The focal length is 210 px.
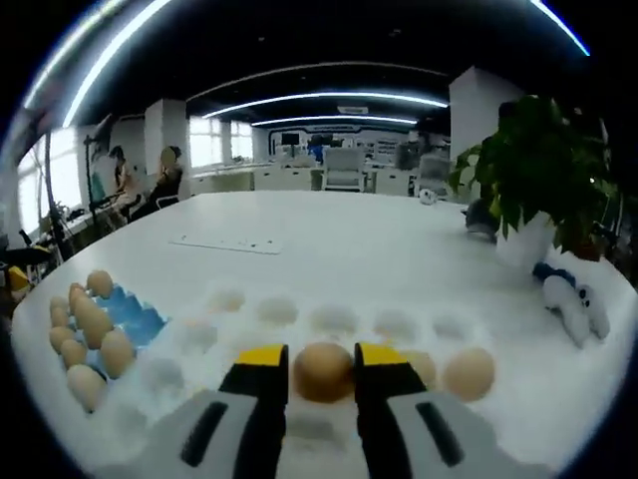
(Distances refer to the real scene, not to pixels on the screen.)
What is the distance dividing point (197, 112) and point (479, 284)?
244.11 inches

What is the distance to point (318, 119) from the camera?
17.557 ft

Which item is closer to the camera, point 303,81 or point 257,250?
point 257,250

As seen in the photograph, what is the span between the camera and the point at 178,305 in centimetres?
20.9

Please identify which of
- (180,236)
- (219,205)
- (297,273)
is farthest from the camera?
(219,205)

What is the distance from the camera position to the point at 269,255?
13.32 inches

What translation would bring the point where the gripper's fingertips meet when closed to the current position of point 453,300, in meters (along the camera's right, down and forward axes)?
(0.155, 0.013, 0.093)

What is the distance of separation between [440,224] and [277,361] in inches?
22.39

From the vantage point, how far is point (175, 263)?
1.000 feet

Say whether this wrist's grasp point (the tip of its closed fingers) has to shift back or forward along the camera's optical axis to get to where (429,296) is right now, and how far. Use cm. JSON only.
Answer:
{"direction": "forward", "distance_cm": 10.5}

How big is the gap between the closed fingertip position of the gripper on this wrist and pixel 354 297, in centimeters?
11.5

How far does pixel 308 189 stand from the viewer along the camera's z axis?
243.5cm

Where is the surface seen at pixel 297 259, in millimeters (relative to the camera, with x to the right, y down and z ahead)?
(-38, 20, 327)

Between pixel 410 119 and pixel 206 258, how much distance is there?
6455 millimetres

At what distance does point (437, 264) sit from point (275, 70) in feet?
13.284

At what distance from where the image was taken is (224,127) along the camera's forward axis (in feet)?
16.142

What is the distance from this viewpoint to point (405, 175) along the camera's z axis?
7.166ft

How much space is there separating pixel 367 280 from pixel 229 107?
18.790 ft

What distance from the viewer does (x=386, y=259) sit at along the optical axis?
1.063 ft

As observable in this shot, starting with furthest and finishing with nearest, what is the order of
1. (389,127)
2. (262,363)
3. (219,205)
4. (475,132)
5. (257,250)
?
(389,127), (475,132), (219,205), (257,250), (262,363)

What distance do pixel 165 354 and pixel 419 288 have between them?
28.5 centimetres

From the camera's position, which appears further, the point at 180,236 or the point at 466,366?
the point at 180,236

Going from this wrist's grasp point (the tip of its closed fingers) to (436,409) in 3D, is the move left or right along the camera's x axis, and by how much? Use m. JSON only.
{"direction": "right", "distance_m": 0.026}

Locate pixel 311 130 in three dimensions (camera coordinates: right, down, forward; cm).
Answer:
(-30.4, -346.6, 553.0)

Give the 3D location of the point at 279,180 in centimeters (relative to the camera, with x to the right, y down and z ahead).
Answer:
(-52.1, -82.6, 246.2)

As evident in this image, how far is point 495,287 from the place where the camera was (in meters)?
0.234

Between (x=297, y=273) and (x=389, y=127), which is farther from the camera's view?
(x=389, y=127)
